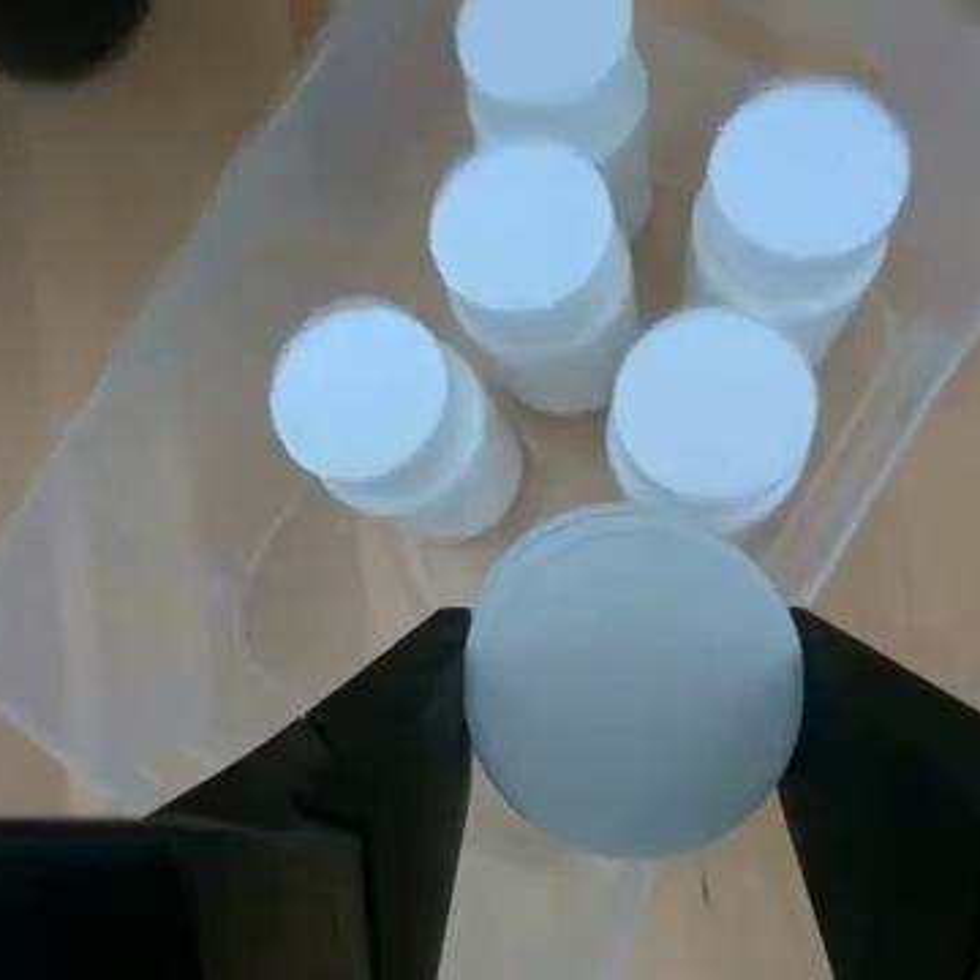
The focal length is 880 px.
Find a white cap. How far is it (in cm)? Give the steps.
Pixel: (717, 385)
Opposite edges: (618, 378), (809, 442)
Apparent size = √((809 - 618)² + (442 - 378)²) = 201 px
Actual size ≈ 3.5 cm
Distance = focal length · actual size / apparent size = 880 · 3.5 / 201 = 15.3 cm
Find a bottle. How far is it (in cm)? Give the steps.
Pixel: (390, 426)
Opposite edges: (334, 497), (459, 357)
Apparent size = √((459 - 334)² + (497 - 357)²) = 188 px
Actual size ≈ 3.7 cm
Distance = focal length · actual size / apparent size = 880 · 3.7 / 188 = 17.3 cm
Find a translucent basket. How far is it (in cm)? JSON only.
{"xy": [191, 594], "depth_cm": 24.4}
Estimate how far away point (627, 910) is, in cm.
21.1
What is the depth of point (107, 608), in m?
0.248
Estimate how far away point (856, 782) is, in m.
0.078
